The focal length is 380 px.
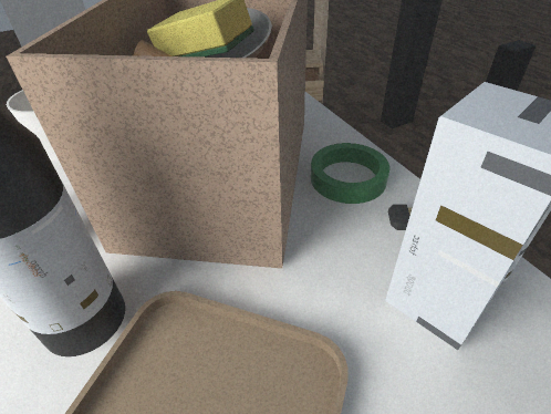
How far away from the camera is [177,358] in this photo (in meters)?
0.33

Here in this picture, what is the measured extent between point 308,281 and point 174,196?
0.519ft

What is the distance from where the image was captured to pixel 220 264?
0.41 meters

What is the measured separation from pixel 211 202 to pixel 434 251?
0.19m

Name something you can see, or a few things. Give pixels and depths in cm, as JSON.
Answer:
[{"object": "box", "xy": [482, 202], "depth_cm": 24.0}, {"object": "plug", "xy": [399, 216], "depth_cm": 43.7}, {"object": "sponge", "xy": [204, 29], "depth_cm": 37.4}]

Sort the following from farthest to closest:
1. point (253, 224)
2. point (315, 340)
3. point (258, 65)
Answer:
point (253, 224) > point (315, 340) > point (258, 65)

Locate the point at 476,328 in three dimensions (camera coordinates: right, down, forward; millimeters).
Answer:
(182, 110, 344)

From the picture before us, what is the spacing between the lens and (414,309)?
342 millimetres

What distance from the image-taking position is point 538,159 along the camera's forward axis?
20.4cm

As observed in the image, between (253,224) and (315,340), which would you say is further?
(253,224)

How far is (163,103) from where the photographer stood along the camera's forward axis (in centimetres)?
28.3

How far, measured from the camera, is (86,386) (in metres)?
0.30

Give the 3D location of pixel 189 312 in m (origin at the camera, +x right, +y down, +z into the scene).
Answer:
(-0.082, 0.101, 0.360)

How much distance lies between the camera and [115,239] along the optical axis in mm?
404

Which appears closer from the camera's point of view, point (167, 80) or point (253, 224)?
point (167, 80)

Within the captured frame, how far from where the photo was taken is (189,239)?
388 millimetres

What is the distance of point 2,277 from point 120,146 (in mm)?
128

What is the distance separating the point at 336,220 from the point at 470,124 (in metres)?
0.24
